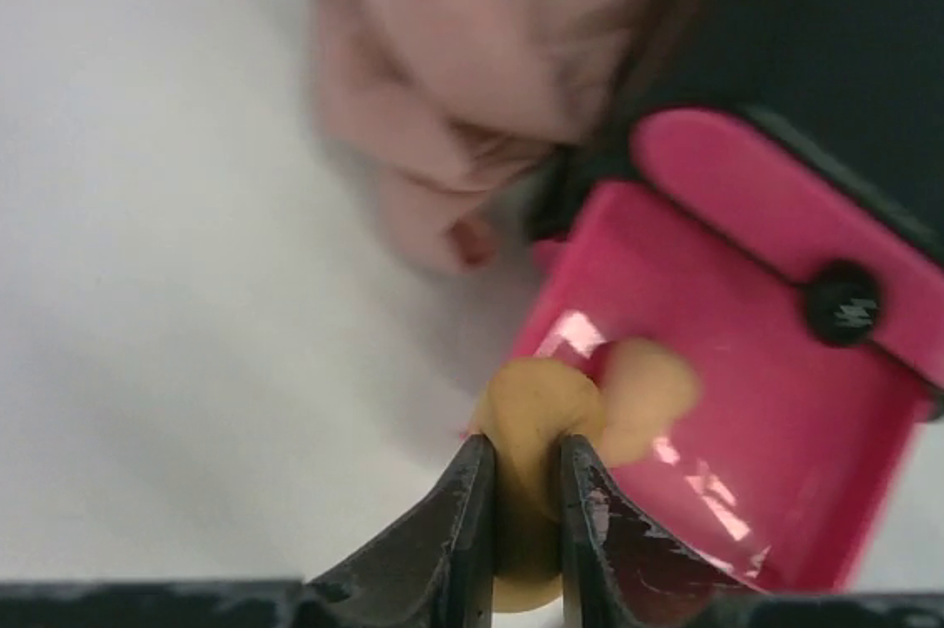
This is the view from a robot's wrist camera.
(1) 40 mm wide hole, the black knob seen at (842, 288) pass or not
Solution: Yep.
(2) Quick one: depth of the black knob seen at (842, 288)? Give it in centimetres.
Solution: It's about 23.7 cm away.
